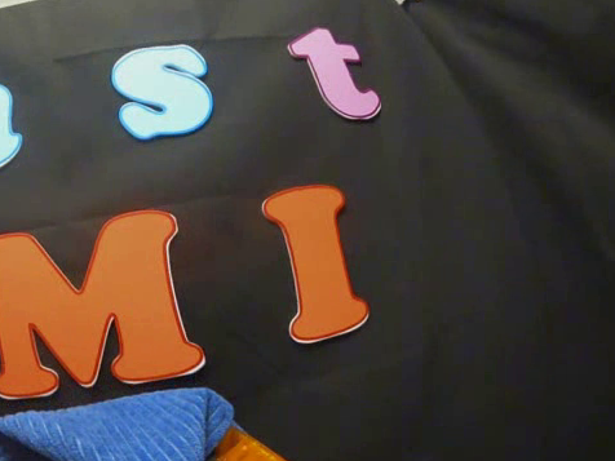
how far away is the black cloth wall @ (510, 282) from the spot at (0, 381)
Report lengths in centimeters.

around 103.9 centimeters

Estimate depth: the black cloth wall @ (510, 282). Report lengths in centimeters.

around 86.7 centimeters

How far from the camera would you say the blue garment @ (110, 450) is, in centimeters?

around 8.8 centimeters

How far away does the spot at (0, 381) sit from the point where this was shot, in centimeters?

around 48.9 centimeters

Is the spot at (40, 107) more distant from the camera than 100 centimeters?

no

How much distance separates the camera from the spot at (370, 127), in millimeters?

around 853 millimeters

